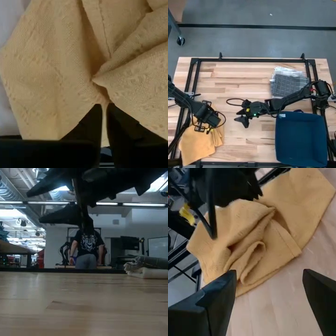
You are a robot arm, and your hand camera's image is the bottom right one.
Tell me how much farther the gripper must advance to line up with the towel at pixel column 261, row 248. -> Close to 0.176 meters.
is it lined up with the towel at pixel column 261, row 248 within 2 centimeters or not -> No.
